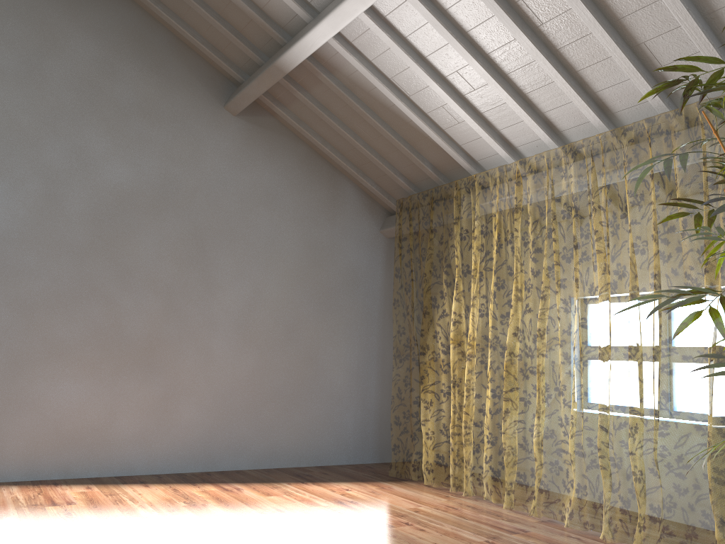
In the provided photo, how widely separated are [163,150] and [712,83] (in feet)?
14.3

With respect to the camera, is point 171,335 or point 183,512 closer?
point 183,512

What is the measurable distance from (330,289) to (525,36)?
3141mm

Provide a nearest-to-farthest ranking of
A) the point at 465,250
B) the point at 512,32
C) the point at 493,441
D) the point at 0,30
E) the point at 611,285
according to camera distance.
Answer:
the point at 512,32 < the point at 0,30 < the point at 611,285 < the point at 493,441 < the point at 465,250

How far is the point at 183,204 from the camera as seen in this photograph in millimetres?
5484

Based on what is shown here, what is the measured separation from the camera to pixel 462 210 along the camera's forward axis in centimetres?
1453

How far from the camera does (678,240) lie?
36.9ft

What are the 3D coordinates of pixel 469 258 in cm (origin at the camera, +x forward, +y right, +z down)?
(1564, 265, -33)

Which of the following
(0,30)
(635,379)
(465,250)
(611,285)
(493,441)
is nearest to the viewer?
(0,30)

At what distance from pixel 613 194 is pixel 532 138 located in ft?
27.8

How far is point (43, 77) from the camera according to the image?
497cm

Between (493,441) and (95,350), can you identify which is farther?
(493,441)

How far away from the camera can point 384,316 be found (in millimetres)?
6526

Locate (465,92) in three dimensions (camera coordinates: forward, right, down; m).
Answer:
(4.62, 0.76, -1.32)

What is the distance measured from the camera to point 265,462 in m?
5.67

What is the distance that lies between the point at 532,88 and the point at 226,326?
322 cm

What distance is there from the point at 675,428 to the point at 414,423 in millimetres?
6746

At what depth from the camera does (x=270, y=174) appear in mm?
5975

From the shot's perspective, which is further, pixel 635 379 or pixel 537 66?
pixel 635 379

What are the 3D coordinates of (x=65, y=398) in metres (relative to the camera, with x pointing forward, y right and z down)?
(4.83, -2.29, 0.97)

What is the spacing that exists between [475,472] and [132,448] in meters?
10.7

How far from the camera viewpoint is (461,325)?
23.5m

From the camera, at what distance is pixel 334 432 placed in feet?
19.9
